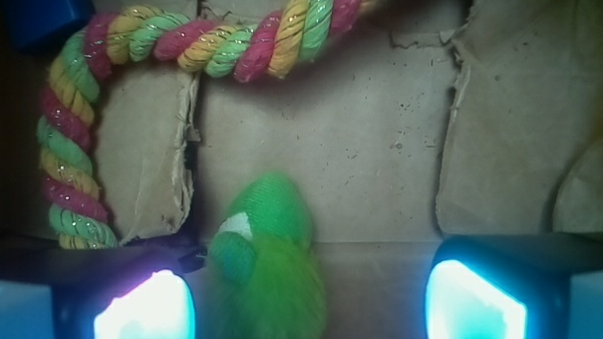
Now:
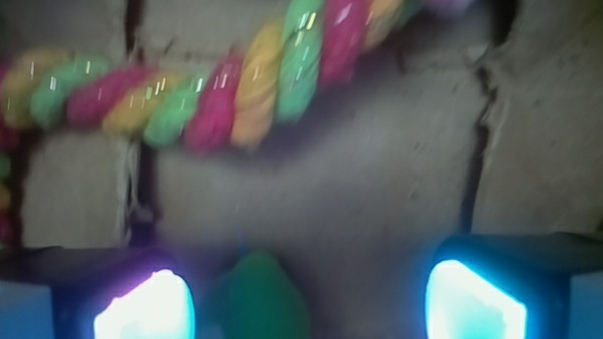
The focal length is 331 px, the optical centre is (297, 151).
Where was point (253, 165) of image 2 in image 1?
[277, 109]
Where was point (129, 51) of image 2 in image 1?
[198, 16]
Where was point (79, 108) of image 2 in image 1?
[165, 44]
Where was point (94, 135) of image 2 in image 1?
[164, 74]
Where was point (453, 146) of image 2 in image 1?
[431, 106]
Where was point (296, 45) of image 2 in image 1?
[317, 3]
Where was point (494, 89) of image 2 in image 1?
[460, 61]
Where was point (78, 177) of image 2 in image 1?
[148, 105]
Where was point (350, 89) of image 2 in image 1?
[353, 57]
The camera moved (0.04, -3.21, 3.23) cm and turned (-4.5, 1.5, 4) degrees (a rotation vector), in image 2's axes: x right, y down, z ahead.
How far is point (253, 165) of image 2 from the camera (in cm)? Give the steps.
Match in image 1: (277, 109)
Lens distortion: small
With the camera's turn undone = (277, 109) rotated by (4.5, -1.5, -4) degrees = (264, 84)
Parallax in y = 84 - 165 = -81 px
Pixels from centre = 84 - 151 = -67 px
Depth = (focal length · move down - pixels from centre · move ahead) / parallax = (331 · (-3.21) - (-67) · 3.23) / (-81) = (-1062.51 - (-216.41)) / (-81) = -846.1 / (-81) = 10.4 cm
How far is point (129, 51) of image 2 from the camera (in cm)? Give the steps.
Match in image 1: (198, 16)
Lens distortion: small
With the camera's turn undone = (198, 16) rotated by (4.5, -1.5, -4) degrees = (174, -9)
Parallax in y = -9 - 51 = -60 px
Pixels from centre = -9 - 151 = -160 px
Depth = (focal length · move down - pixels from centre · move ahead) / parallax = (331 · (-3.21) - (-160) · 3.23) / (-60) = (-1062.51 - (-516.8)) / (-60) = -545.71 / (-60) = 9.1 cm
